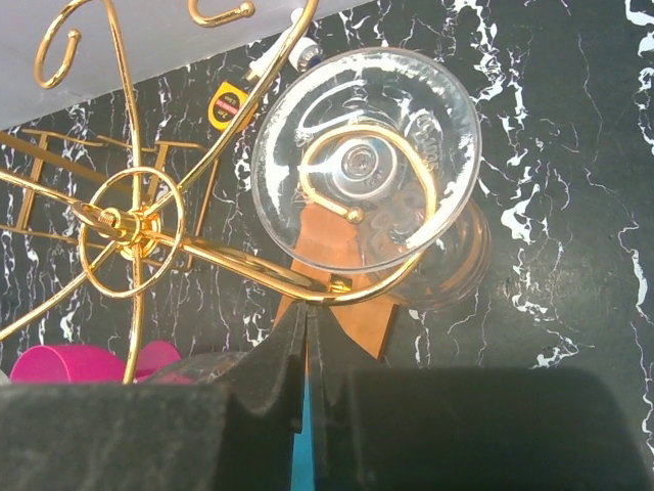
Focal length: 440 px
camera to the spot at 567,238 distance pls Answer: 41.6 cm
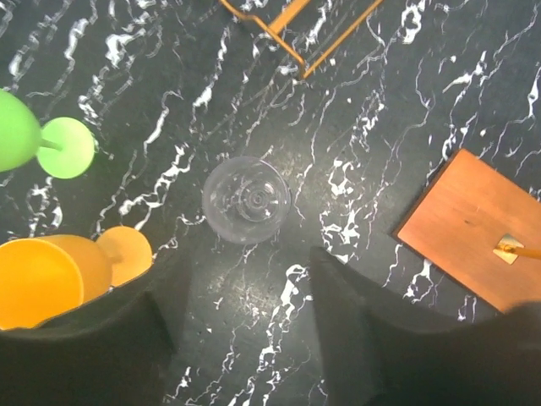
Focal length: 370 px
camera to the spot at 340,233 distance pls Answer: 43.1 cm
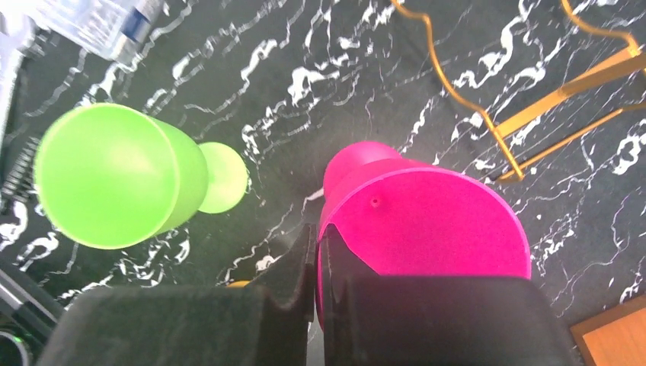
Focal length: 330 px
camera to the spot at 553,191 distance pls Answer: 34.4 cm
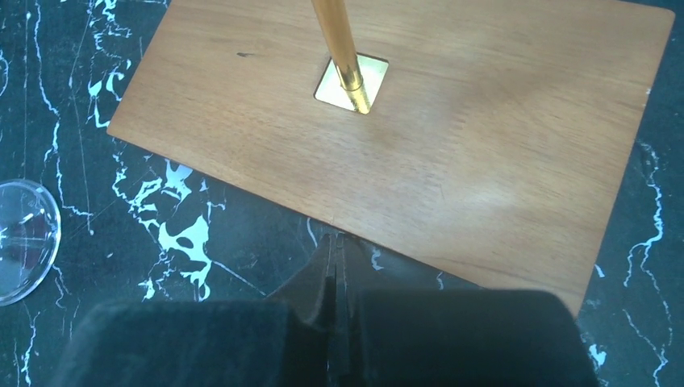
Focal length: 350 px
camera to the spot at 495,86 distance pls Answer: 14.4 cm
